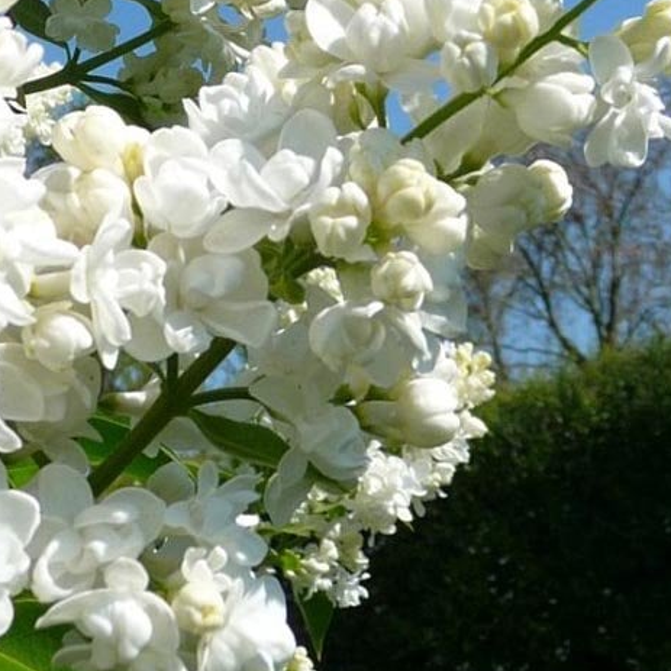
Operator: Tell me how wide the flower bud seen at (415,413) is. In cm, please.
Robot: about 1.1 centimeters
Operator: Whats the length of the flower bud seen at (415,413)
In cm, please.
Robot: about 1.6 centimeters
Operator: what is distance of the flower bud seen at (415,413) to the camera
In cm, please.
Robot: about 39.7 centimeters
